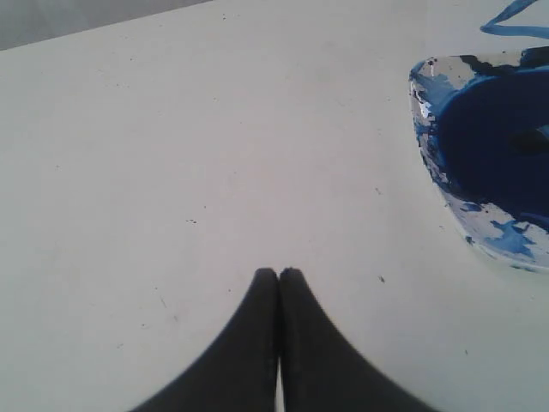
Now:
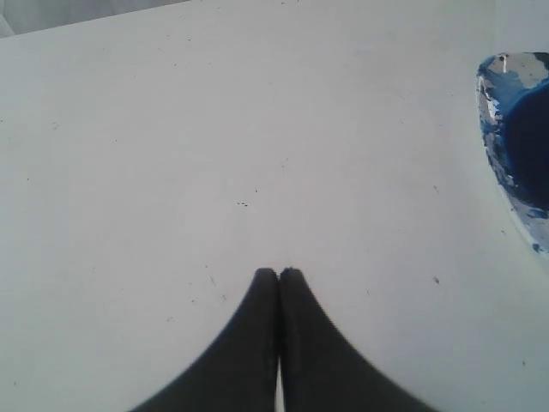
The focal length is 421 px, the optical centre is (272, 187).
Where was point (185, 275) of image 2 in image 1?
[135, 300]
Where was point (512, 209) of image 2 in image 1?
[446, 204]
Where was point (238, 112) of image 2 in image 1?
[183, 129]
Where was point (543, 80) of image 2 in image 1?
[470, 81]
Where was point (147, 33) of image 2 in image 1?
[87, 55]
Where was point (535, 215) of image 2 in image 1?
[469, 209]
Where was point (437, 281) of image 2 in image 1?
[382, 279]
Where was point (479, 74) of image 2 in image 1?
[410, 79]
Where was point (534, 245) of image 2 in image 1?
[467, 238]
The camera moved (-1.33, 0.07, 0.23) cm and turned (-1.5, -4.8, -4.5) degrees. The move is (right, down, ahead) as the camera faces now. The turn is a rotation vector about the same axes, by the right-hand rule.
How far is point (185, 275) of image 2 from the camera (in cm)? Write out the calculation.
Match in image 1: (135, 300)
Lens distortion: small
Corrected for the turn = (135, 300) rotated by (1.5, 4.8, 4.5) degrees = (166, 276)
Shift in x = 166 - 185 = -19 px
Pixels from centre = 166 - 272 = -106 px
Depth = (focal length * move right - pixels from centre * move ahead) / shift = (421 * (-1.33) - (-106) * 0.23) / (-19) = (-559.93 - (-24.38)) / (-19) = -535.55 / (-19) = 28.2 cm
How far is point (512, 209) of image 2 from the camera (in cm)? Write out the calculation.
Match in image 1: (446, 204)
Lens distortion: small
Corrected for the turn = (446, 204) rotated by (1.5, 4.8, 4.5) degrees = (487, 209)
Shift in x = 487 - 512 = -25 px
Pixels from centre = 487 - 272 = 215 px
Depth = (focal length * move right - pixels from centre * move ahead) / shift = (421 * (-1.33) - 215 * 0.23) / (-25) = (-559.93 - 49.45) / (-25) = -609.38 / (-25) = 24.4 cm
